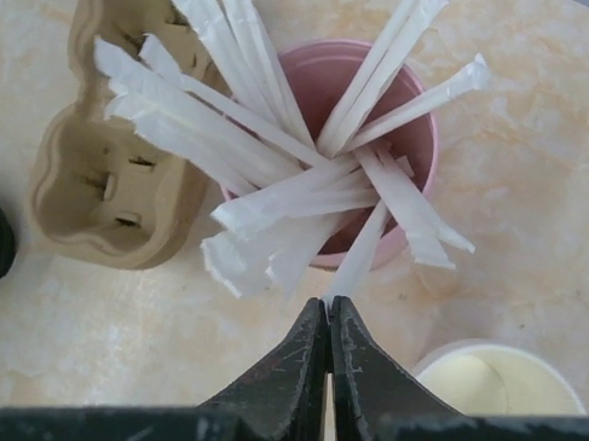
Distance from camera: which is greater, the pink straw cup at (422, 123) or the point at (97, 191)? Looking at the pink straw cup at (422, 123) and the point at (97, 191), the one further back is the point at (97, 191).
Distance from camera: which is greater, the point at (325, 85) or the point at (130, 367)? Looking at the point at (325, 85) and the point at (130, 367), the one further back is the point at (130, 367).
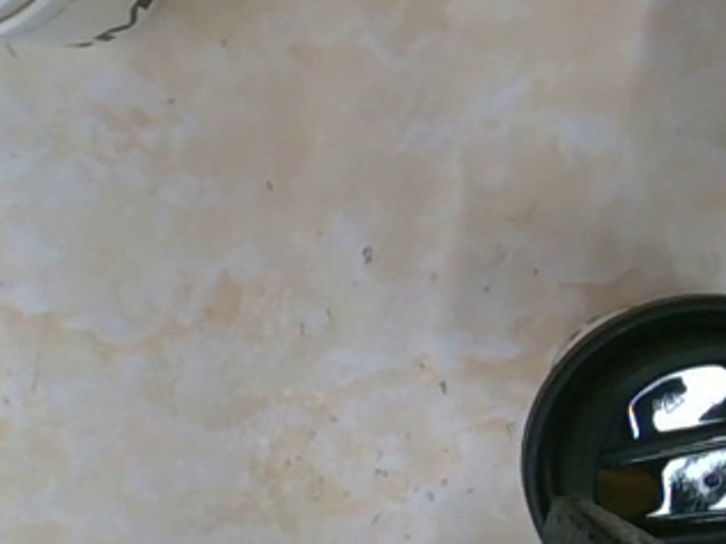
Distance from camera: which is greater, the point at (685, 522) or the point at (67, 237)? Looking at the point at (685, 522) and the point at (67, 237), the one further back is the point at (67, 237).
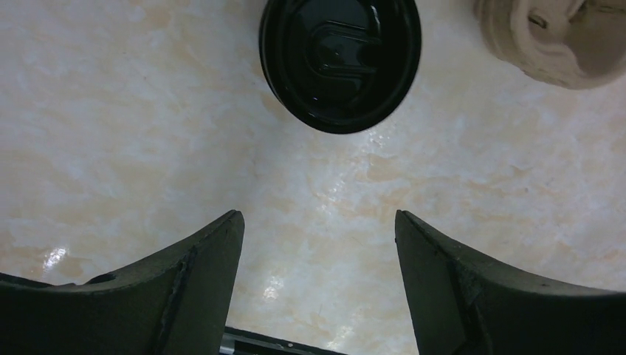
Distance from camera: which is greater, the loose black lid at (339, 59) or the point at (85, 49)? Looking at the loose black lid at (339, 59) and the point at (85, 49), the one further back is the point at (85, 49).
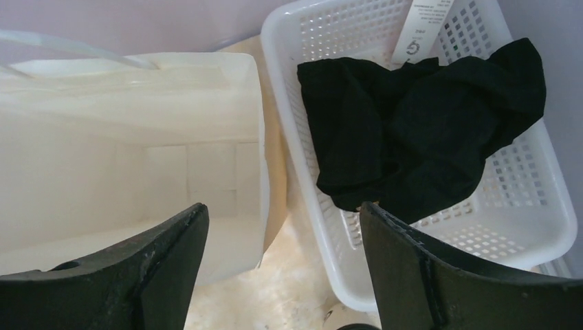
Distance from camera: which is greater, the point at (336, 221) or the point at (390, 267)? Looking at the point at (336, 221) and the point at (390, 267), the one further back is the point at (336, 221).
